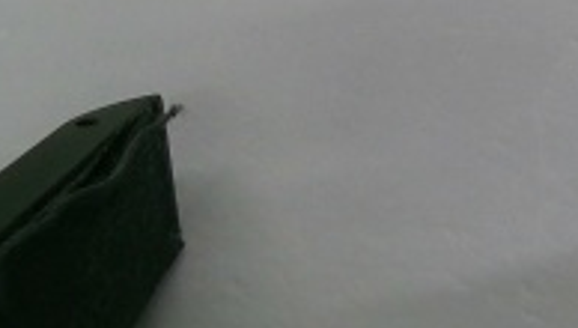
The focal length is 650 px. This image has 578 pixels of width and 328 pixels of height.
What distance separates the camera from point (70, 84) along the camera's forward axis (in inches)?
4.75

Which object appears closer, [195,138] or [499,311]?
[499,311]

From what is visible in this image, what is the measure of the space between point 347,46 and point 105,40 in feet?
0.143

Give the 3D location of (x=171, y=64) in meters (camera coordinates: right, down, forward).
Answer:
(-0.020, -0.018, 0.119)

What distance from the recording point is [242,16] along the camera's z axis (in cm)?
12.0

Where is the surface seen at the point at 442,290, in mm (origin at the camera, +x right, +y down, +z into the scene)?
(23, 19, 94)

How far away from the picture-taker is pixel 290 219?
0.104 metres

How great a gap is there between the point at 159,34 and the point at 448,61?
0.052m

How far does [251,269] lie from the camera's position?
4.05 inches

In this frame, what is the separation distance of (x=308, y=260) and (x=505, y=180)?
3.3cm

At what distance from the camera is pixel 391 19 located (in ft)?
0.376

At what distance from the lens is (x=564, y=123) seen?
0.101 meters

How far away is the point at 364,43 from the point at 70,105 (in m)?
0.052

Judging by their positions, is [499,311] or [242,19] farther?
[242,19]

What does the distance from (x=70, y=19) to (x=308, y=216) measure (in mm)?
59

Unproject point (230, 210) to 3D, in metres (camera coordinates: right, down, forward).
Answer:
(-0.009, 0.007, 0.107)

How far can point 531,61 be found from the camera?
0.106 meters

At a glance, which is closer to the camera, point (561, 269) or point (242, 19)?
point (561, 269)

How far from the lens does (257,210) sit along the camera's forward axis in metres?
0.106

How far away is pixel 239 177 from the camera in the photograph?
109mm

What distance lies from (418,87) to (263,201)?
0.032 meters
